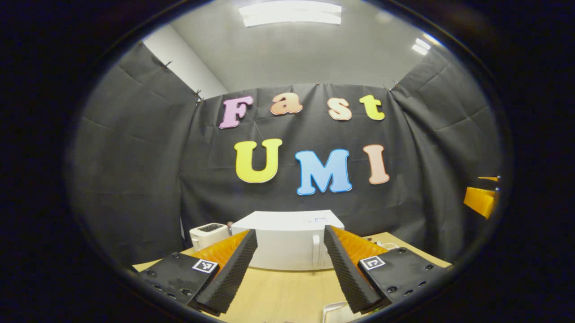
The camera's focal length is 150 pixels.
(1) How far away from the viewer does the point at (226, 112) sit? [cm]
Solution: Approximately 113.7 cm.
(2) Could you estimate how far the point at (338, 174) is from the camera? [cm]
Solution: Depth: 90.1 cm.
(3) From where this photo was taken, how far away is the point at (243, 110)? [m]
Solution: The point at (243, 110) sits about 1.126 m away.
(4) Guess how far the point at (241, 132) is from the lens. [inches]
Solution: It's roughly 41.6 in from the lens.
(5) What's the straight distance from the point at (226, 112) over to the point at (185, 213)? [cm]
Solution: It comes to 104.8 cm.
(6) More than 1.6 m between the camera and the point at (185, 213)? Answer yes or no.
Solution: No.
